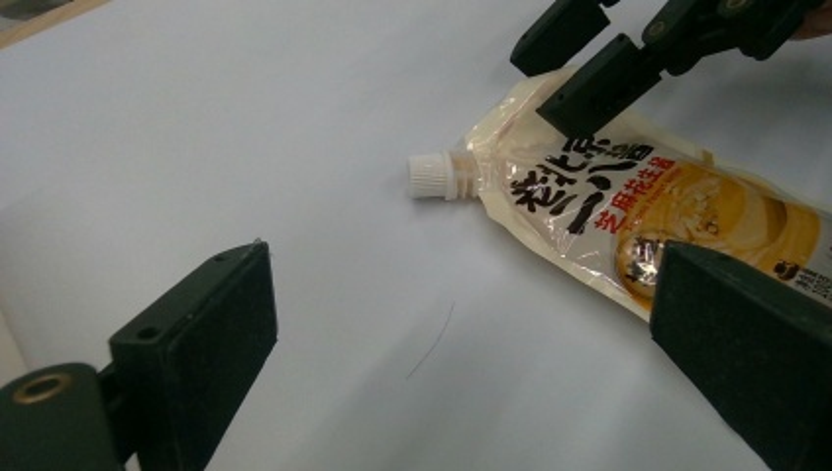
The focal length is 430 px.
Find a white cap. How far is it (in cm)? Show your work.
Position in the image: (432, 179)
Edge pixels: (411, 176), (454, 176)
Size in pixels = 454 - 411 = 43 px
Real size ~ 1.8 cm
Depth = focal length * real size / size in pixels = 430 * 1.8 / 43 = 18.0 cm
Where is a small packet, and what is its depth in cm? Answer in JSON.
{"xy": [619, 191], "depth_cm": 15.7}
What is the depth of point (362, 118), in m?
0.214
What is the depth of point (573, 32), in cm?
19.0
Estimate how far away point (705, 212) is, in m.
0.143
